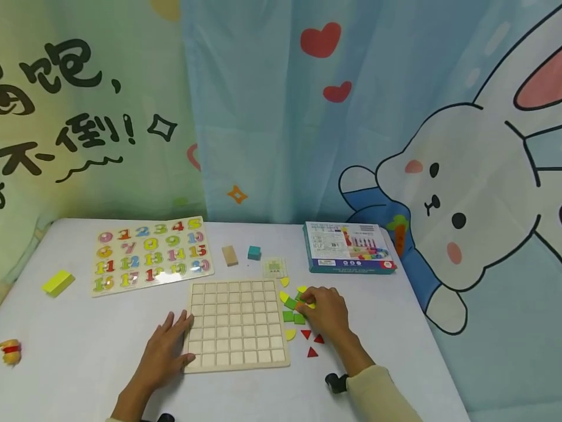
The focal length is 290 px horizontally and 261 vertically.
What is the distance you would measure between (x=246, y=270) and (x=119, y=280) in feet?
1.020

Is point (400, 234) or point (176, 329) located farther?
point (400, 234)

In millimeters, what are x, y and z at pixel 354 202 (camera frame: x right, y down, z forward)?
(218, -27, 896)

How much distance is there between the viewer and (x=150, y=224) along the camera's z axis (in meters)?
0.791

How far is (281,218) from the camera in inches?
36.16

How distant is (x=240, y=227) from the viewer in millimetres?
858

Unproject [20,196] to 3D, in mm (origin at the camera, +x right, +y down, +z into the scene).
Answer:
(-609, -37, 623)

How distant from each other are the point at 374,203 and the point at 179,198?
580 mm

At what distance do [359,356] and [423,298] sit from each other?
0.299m

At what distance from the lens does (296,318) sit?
674 millimetres

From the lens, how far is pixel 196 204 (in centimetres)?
89.0

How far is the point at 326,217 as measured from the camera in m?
0.947

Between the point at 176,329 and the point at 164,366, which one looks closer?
the point at 164,366

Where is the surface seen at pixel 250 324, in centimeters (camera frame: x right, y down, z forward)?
(-6.9, 28.3, 64.8)

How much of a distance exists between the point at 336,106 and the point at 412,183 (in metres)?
0.307

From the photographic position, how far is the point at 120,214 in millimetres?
872

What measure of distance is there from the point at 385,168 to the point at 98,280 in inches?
30.68

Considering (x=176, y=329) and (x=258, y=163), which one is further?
(x=258, y=163)

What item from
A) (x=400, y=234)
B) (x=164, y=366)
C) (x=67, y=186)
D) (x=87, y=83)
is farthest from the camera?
(x=400, y=234)

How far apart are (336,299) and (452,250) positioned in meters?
0.277

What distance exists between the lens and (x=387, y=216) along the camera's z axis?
0.893 m

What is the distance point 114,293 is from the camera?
2.123 ft

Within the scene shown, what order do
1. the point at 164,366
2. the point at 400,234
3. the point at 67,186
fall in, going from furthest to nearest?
the point at 400,234, the point at 67,186, the point at 164,366
